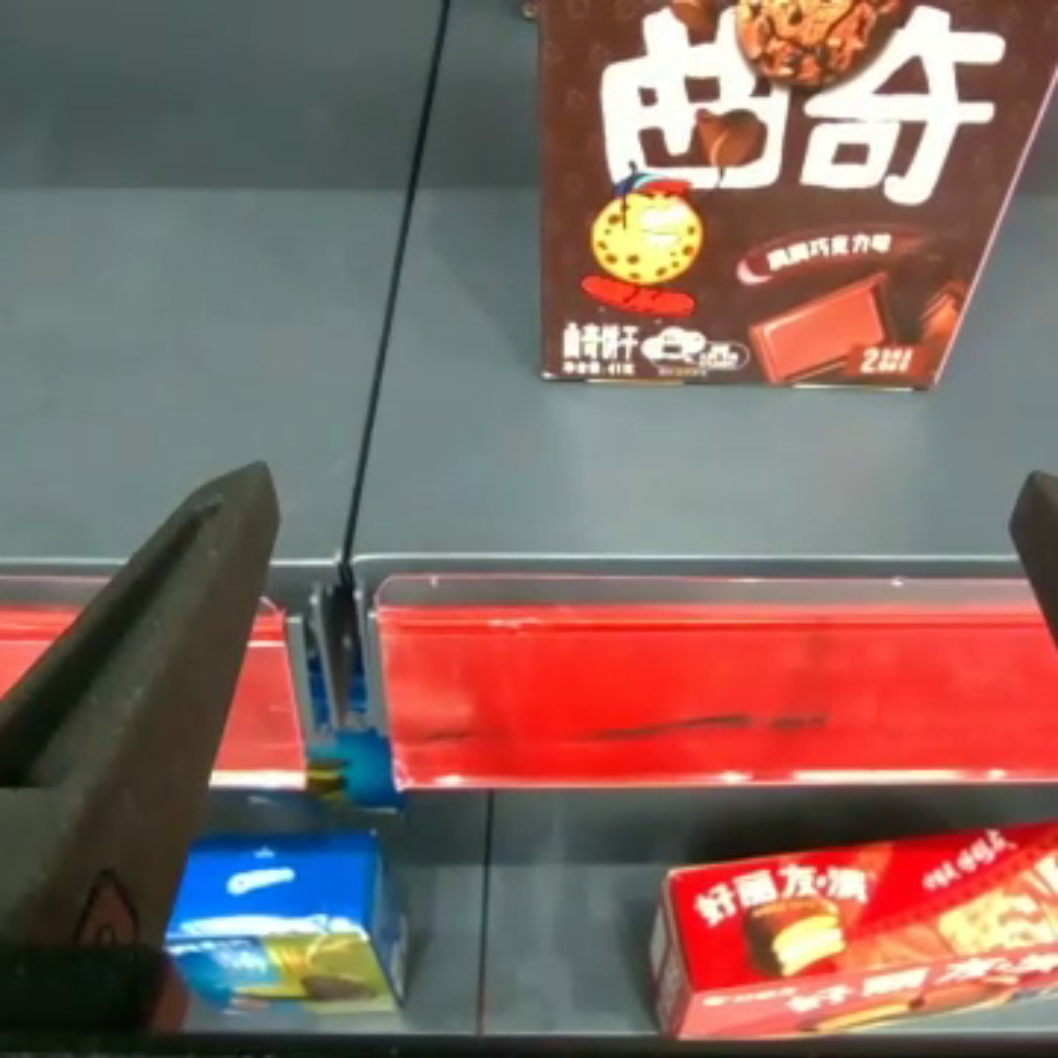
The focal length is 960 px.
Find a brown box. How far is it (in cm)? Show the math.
Position in the image: (786, 136)
Edges: (545, 193), (1006, 193)
Span in pixels = 1006 - 545 = 461 px
True span ~ 10.6 cm
Distance = focal length * true span / span in pixels = 960 * 10.6 / 461 = 22.1 cm
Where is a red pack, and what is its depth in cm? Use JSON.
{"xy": [844, 938], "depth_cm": 48.5}
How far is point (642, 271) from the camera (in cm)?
22.8
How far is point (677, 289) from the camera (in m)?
0.232
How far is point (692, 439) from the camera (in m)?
0.239
